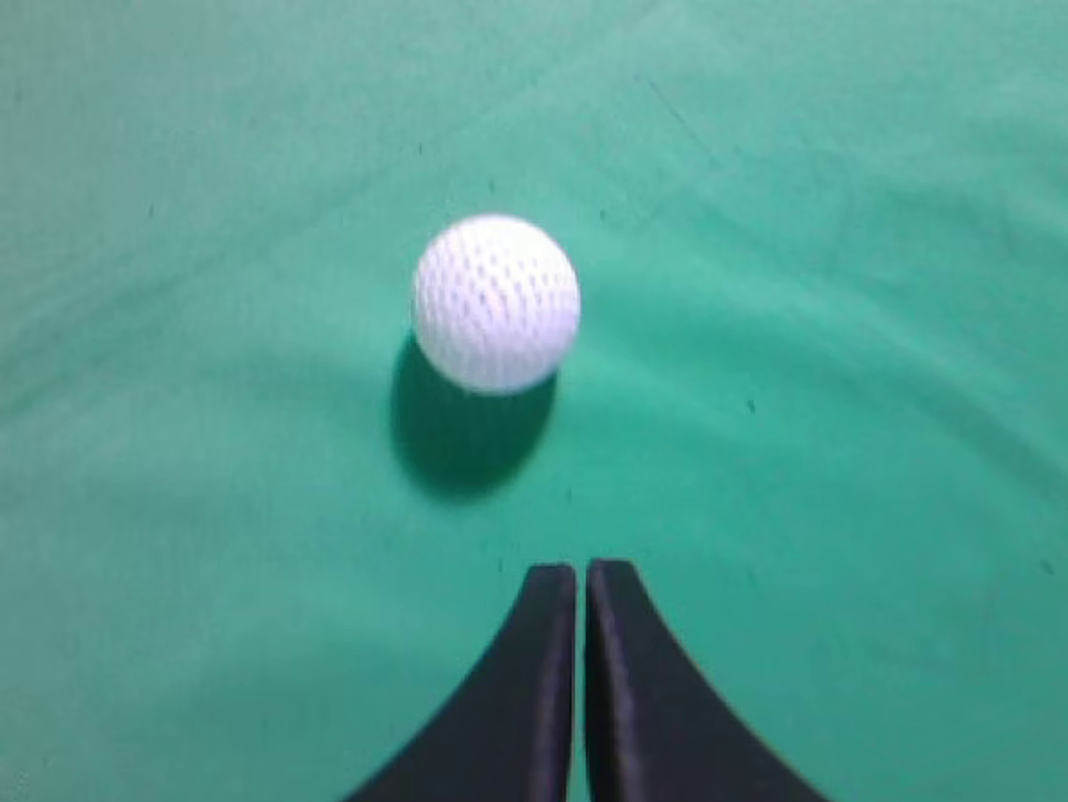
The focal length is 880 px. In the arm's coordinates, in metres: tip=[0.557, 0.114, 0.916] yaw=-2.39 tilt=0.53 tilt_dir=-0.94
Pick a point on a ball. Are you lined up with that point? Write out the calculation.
Ball: pixel (493, 284)
Where the gripper would land: (553, 590)
Gap right in the picture ≈ -0.015 m
Gap up in the picture ≈ 0.067 m
Picture right, in the arm's axes = (cos(yaw), sin(yaw)) = (cos(-2.39), sin(-2.39)) = (-0.731, -0.683)
Picture up, in the arm's axes = (-sin(yaw), cos(yaw)) = (0.683, -0.731)
Move = gap right × picture right + gap up × picture up = -0.015 × (-0.731, -0.683) + 0.067 × (0.683, -0.731) = (0.057, -0.039) m
New position = tip + move = (0.557, 0.114) + (0.057, -0.039) = (0.614, 0.075) m
Length of the move = √(0.057² + (-0.039)²) = 0.069 m
Lined up (within 0.02 m)? 0.069 ≥ 0.02, so no
